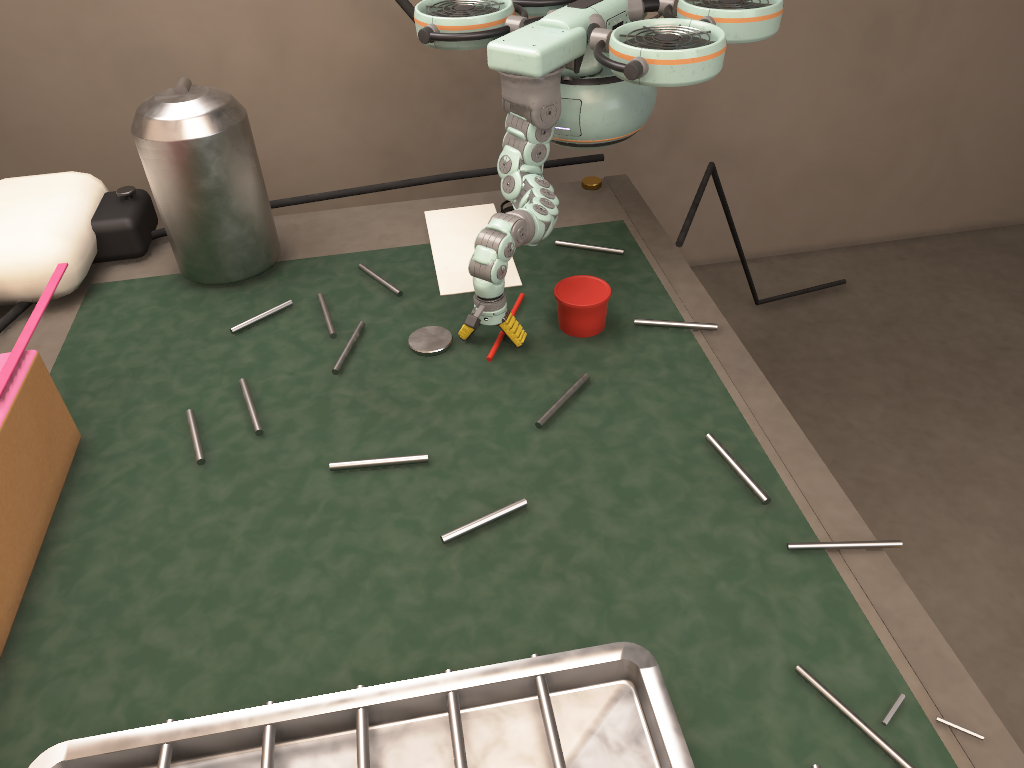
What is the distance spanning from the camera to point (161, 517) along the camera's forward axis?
1.41 metres

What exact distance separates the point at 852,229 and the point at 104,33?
288.3 cm

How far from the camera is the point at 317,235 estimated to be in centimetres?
219.8

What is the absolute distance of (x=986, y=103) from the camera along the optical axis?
10.293 ft

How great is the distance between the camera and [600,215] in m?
2.22

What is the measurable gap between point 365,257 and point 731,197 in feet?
5.67

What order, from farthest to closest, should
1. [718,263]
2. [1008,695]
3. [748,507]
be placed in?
[718,263]
[1008,695]
[748,507]

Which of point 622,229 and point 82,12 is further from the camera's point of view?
point 82,12

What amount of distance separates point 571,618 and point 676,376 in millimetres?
628

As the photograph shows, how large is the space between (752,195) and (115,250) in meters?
2.33

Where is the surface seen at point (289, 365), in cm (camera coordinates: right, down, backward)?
(-48.2, -4.0, -173.6)

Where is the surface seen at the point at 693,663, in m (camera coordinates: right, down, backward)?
(0.259, 0.399, -1.144)

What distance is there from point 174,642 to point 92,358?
0.85m

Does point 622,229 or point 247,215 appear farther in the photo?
point 622,229

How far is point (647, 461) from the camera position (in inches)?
57.62

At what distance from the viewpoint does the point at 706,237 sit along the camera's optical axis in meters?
3.30

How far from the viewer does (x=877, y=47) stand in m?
2.92

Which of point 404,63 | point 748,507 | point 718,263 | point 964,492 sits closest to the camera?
point 748,507

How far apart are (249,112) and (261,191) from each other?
0.88m

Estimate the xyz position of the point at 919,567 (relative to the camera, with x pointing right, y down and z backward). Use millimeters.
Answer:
(1083, 488, -2131)

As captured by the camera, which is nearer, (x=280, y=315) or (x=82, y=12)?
(x=280, y=315)

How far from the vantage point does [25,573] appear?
50.97 inches

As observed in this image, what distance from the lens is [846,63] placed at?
2.94 m
